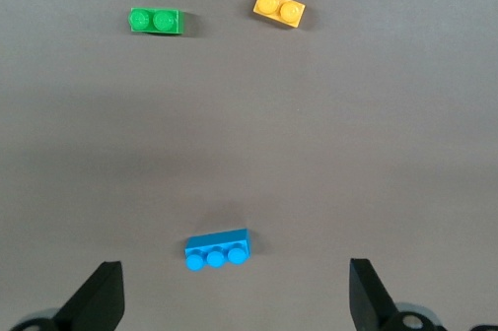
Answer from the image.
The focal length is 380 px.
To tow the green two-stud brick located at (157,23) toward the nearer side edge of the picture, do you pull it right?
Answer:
no
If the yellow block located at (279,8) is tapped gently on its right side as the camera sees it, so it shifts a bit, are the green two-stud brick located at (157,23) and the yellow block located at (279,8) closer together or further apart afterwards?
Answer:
closer together
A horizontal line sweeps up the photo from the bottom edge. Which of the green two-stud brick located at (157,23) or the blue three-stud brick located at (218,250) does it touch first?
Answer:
the blue three-stud brick
